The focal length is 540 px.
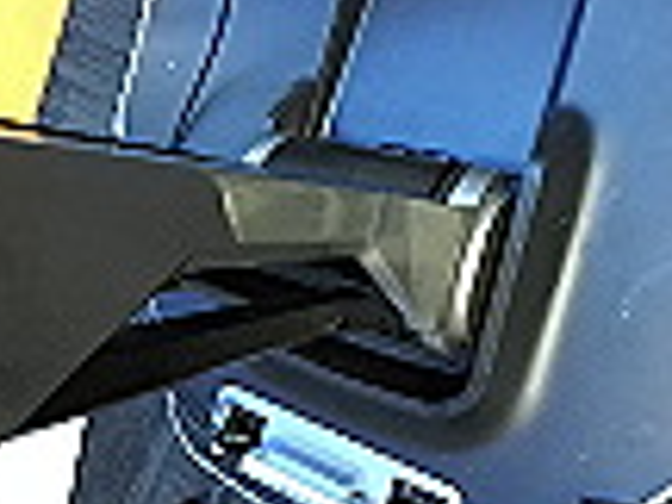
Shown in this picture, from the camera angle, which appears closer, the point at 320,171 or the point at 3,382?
the point at 3,382

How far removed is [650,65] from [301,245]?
0.288m

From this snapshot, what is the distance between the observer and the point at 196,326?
0.185 metres

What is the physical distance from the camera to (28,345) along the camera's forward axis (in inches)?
4.58

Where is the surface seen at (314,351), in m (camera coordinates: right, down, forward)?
(-0.018, 0.081, 0.438)

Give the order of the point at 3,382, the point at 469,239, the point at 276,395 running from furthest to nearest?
the point at 276,395
the point at 469,239
the point at 3,382

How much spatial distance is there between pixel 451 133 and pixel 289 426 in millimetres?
271

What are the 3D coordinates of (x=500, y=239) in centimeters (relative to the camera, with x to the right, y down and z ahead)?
(10.3, -0.8, 34.6)

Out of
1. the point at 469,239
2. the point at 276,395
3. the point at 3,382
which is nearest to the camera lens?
the point at 3,382

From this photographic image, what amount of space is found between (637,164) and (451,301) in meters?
0.153

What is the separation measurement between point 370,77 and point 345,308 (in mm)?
272

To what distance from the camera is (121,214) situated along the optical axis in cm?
13.0

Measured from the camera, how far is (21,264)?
0.111 meters

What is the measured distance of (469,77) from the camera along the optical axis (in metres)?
0.438

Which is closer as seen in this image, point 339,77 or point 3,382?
point 3,382

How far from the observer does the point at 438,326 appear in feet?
1.062

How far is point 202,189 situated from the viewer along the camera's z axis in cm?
15.2

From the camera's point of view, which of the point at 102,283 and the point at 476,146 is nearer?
the point at 102,283

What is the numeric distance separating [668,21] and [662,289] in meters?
0.170

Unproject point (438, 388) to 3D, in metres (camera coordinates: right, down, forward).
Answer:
(0.075, 0.100, 0.400)

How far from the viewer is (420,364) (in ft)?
1.419

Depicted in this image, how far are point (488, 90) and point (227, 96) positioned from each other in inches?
9.23

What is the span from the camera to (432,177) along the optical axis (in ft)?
1.100
